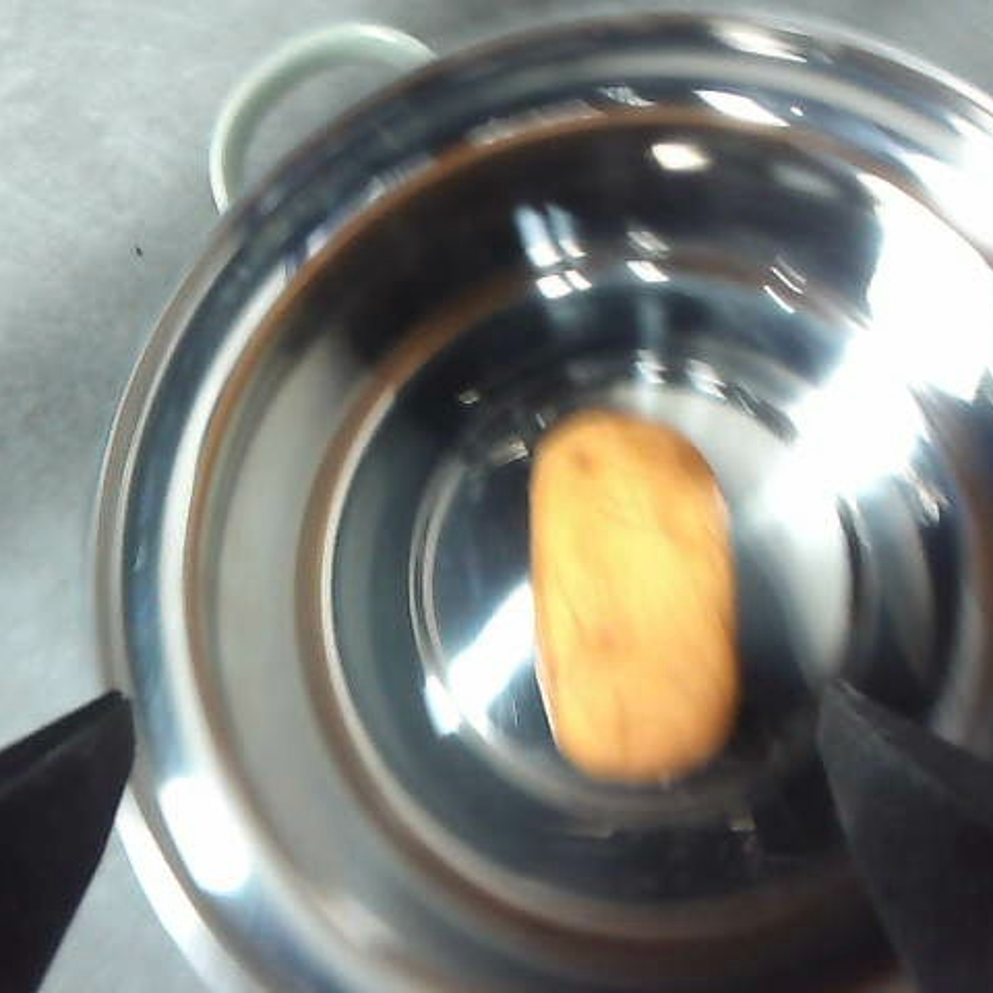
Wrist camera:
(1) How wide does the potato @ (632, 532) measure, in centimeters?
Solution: Approximately 4.9 centimeters.
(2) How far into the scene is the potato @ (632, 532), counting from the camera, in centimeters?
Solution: I'd estimate 22.8 centimeters.
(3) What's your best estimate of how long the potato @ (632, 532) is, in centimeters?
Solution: around 9.2 centimeters
